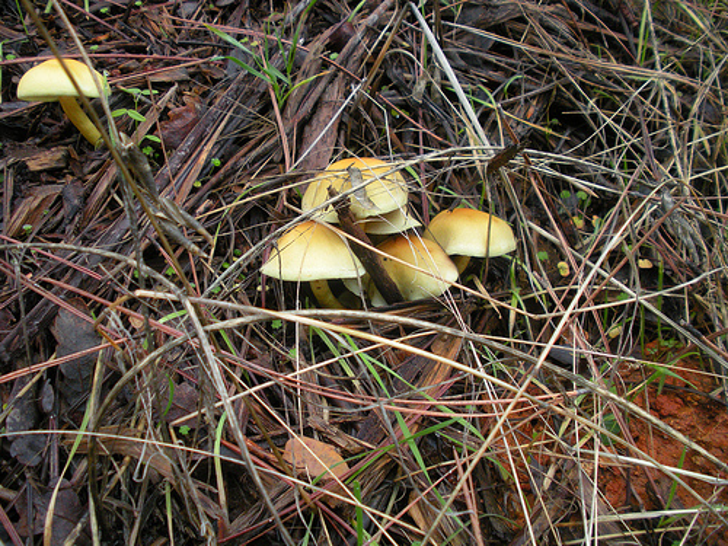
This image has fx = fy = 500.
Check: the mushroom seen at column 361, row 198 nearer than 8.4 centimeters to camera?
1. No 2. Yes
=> 1
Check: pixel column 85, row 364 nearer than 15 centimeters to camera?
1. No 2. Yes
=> 1
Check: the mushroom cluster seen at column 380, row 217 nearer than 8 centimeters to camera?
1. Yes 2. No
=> 2
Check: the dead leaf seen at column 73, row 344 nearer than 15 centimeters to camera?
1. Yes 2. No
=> 2
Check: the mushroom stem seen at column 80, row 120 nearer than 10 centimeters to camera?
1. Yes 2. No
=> 2
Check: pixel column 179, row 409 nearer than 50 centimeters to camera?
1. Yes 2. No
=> 1
